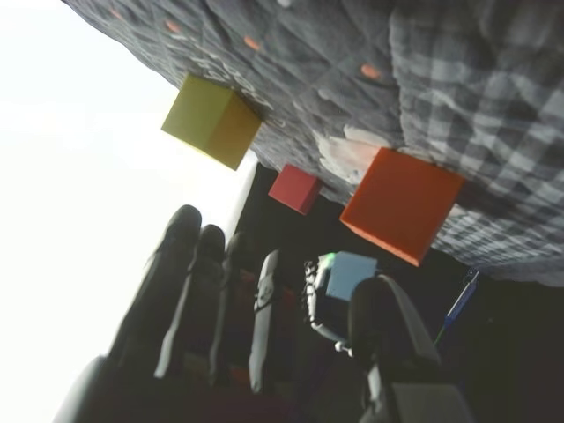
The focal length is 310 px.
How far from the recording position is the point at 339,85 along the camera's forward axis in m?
0.113

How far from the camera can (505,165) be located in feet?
0.358

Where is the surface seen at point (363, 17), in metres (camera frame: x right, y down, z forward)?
(0.019, -0.057, 0.075)

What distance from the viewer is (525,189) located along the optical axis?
0.389 feet

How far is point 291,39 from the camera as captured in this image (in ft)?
0.327

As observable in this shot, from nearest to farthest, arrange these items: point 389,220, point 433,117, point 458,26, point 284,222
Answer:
1. point 458,26
2. point 433,117
3. point 389,220
4. point 284,222

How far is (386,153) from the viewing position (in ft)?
0.516

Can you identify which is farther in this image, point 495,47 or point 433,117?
point 433,117

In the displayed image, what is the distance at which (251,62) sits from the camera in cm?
13.3

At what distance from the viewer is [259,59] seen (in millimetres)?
125

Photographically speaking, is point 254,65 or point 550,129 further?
point 254,65

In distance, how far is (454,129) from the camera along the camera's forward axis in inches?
4.03

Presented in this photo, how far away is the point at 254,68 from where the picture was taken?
0.138 m

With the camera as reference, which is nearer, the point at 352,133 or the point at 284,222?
the point at 352,133

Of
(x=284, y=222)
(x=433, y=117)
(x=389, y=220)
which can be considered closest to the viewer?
(x=433, y=117)

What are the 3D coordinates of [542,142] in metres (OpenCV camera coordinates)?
(0.076, -0.029, 0.088)

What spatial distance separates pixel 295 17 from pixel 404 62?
0.115 feet

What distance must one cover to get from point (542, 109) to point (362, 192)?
0.090 meters

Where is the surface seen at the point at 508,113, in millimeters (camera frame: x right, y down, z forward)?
(62, -36, 83)

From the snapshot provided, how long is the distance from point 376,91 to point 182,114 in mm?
151

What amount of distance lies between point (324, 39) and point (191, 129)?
0.141 m

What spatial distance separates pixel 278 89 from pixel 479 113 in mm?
95
